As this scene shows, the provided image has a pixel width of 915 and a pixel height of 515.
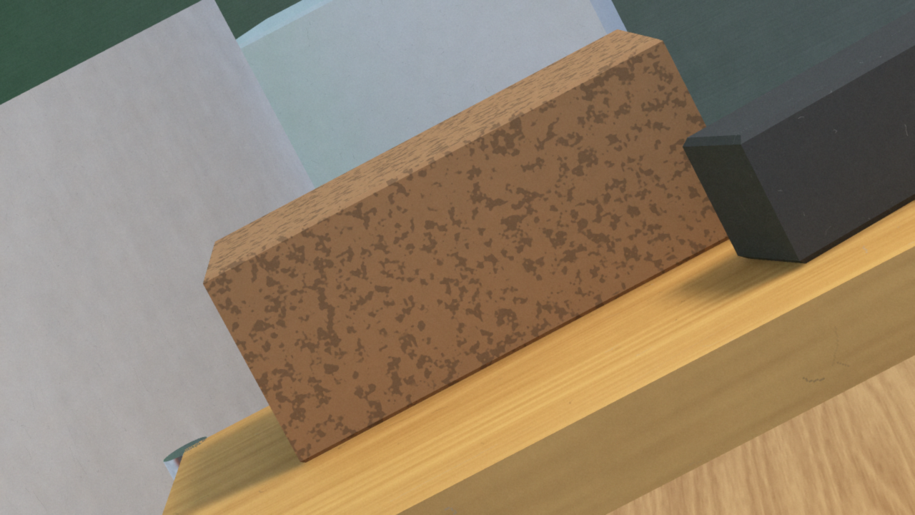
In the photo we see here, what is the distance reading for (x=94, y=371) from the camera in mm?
1328

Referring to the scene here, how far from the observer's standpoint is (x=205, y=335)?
5.202 ft

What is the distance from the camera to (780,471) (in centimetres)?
109.3

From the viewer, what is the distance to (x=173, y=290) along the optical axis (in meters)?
1.564

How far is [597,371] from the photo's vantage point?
15.78 inches

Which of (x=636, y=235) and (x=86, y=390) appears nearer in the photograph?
(x=636, y=235)

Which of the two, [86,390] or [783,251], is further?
[86,390]

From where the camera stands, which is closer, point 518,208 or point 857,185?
point 857,185

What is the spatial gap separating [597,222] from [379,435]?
5.7cm

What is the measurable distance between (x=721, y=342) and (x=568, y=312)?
75mm

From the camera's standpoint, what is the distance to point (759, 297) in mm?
393

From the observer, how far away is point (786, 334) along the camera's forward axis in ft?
1.231

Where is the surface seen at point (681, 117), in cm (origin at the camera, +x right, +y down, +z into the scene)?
(4.2, -2.6, 44.5)

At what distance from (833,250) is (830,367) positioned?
0.096 ft

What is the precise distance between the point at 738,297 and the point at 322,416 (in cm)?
9.0

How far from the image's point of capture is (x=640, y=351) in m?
0.399

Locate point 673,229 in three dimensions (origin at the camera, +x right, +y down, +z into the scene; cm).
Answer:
(4.1, -0.5, 44.8)
